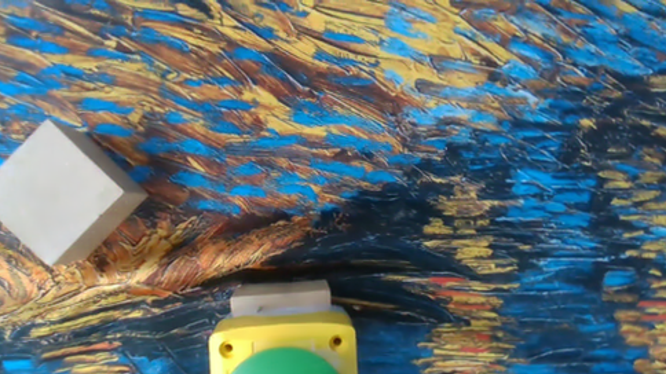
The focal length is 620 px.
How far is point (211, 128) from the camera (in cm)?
41.0
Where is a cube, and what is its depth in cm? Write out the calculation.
Location: (61, 194)
Edge pixels: (18, 239), (103, 151)
Span in the image = √((103 − 18)² + (239 − 151)²) = 122 px
Physical span ≈ 7.1 cm
Distance from the camera = focal length × physical span ÷ span in the image = 620 × 7.1 ÷ 122 = 36.1 cm
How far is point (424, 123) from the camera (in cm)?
41.6
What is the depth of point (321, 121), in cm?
41.3
